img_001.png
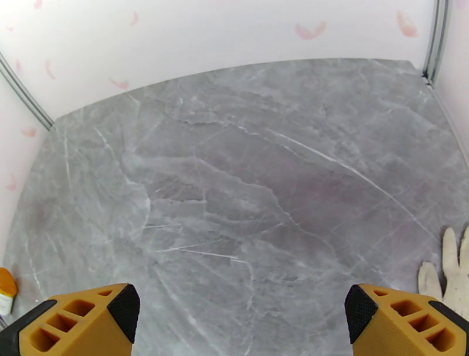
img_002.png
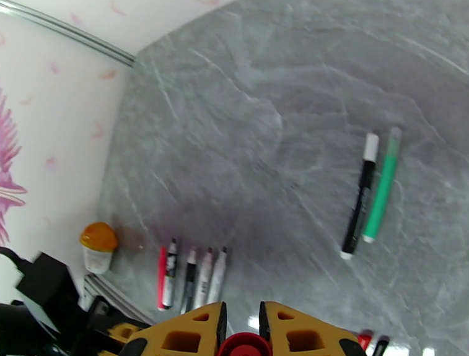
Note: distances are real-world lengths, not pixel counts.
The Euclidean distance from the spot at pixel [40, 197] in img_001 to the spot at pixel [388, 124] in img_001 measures 78.7 centimeters.
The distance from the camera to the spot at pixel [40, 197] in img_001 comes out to 47.1 centimeters.
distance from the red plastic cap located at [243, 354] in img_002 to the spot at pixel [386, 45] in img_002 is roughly 38.0 centimeters
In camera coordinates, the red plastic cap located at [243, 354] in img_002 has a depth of 6.7 centimeters.
